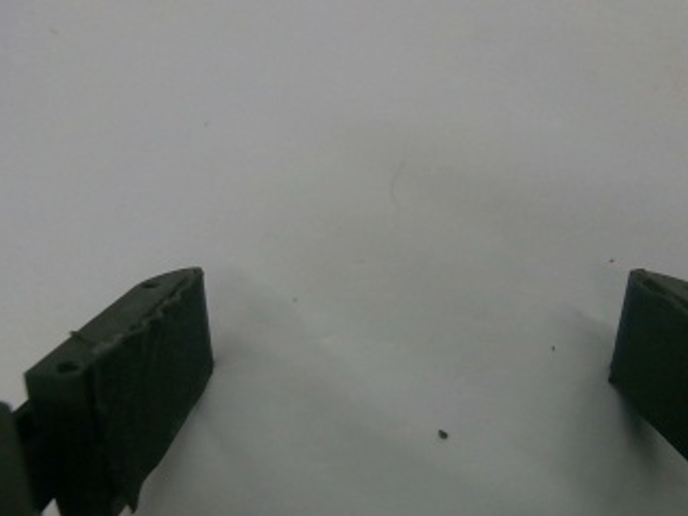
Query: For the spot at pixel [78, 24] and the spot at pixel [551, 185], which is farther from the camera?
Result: the spot at pixel [78, 24]
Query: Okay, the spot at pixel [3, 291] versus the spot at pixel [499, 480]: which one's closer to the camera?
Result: the spot at pixel [499, 480]
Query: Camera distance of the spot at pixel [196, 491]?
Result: 4.5 inches
